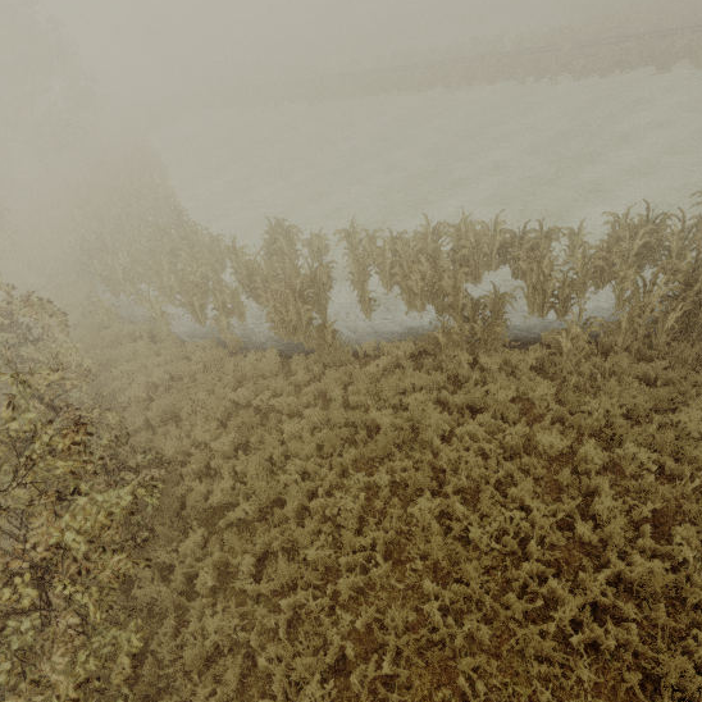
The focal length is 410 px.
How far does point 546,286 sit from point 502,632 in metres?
7.11

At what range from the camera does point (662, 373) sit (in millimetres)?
8011

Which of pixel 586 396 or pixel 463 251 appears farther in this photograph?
pixel 463 251

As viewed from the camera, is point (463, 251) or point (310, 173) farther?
point (310, 173)

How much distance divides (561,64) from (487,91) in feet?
15.1

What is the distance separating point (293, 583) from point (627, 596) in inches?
191

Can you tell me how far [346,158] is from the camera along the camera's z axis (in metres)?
23.9

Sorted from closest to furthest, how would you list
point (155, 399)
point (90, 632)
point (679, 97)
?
1. point (90, 632)
2. point (155, 399)
3. point (679, 97)

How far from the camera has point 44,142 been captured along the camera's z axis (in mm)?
27386

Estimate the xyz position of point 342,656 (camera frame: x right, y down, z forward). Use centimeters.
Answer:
(-14, 433, 606)

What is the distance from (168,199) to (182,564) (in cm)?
1823

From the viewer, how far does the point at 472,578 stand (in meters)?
6.34

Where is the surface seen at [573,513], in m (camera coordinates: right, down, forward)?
(3.54, 2.57, 6.86)

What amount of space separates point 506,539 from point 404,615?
195cm

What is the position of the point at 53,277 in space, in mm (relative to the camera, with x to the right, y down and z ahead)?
(-12890, -3214, 17066)

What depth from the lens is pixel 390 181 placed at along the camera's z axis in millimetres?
20040

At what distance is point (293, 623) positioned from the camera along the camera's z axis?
6461 millimetres

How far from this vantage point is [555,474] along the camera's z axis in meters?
7.43

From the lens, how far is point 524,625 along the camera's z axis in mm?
5723

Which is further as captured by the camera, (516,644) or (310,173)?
(310,173)

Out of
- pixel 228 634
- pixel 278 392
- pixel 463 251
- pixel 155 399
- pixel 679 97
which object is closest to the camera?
pixel 228 634

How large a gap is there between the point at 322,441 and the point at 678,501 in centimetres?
595
